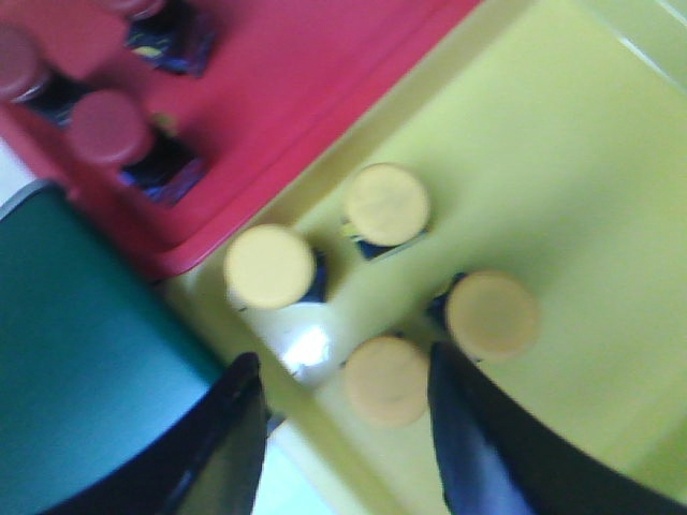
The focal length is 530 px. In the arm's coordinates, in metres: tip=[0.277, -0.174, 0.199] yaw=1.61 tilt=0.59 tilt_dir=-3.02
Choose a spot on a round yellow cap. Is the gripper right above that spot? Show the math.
Round yellow cap: at (388, 201)
Spot straight below the gripper: (366, 380)
Offset right in the image ~ 0.012 m
Offset up in the image ~ 0.076 m
Image right, in the arm's axes = (cos(yaw), sin(yaw)) = (cos(1.61), sin(1.61)) = (-0.039, 0.999)
Image up, in the arm's axes = (-sin(yaw), cos(yaw)) = (-0.999, -0.039)
Move = offset right * image right + offset up * image up = 0.012 * (-0.039, 0.999) + 0.076 * (-0.999, -0.039) = (-0.076, 0.009) m
New position = tip + move = (0.277, -0.174) + (-0.076, 0.009) = (0.201, -0.165) m
Distance to move = sqrt((-0.076)**2 + 0.009**2) = 0.077 m
Lined up (within 0.02 m)? 0.077 >= 0.02, so no
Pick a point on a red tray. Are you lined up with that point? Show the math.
Red tray: at (296, 69)
Spot straight below the gripper: (366, 380)
Offset right in the image ~ -0.039 m
Offset up in the image ~ 0.184 m
Image right, in the arm's axes = (cos(yaw), sin(yaw)) = (cos(1.61), sin(1.61)) = (-0.039, 0.999)
Image up, in the arm's axes = (-sin(yaw), cos(yaw)) = (-0.999, -0.039)
Move = offset right * image right + offset up * image up = -0.039 * (-0.039, 0.999) + 0.184 * (-0.999, -0.039) = (-0.182, -0.046) m
New position = tip + move = (0.277, -0.174) + (-0.182, -0.046) = (0.095, -0.220) m
Distance to move = sqrt((-0.182)**2 + (-0.046)**2) = 0.188 m
Lined up (within 0.02 m)? 0.188 >= 0.02, so no
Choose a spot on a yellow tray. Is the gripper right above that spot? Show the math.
Yellow tray: at (542, 136)
Spot straight below the gripper: (366, 380)
Offset right in the image ~ 0.104 m
Offset up in the image ~ 0.134 m
Image right, in the arm's axes = (cos(yaw), sin(yaw)) = (cos(1.61), sin(1.61)) = (-0.039, 0.999)
Image up, in the arm's axes = (-sin(yaw), cos(yaw)) = (-0.999, -0.039)
Move = offset right * image right + offset up * image up = 0.104 * (-0.039, 0.999) + 0.134 * (-0.999, -0.039) = (-0.138, 0.099) m
New position = tip + move = (0.277, -0.174) + (-0.138, 0.099) = (0.139, -0.075) m
Distance to move = sqrt((-0.138)**2 + 0.099**2) = 0.170 m
Lined up (within 0.02 m)? 0.170 >= 0.02, so no
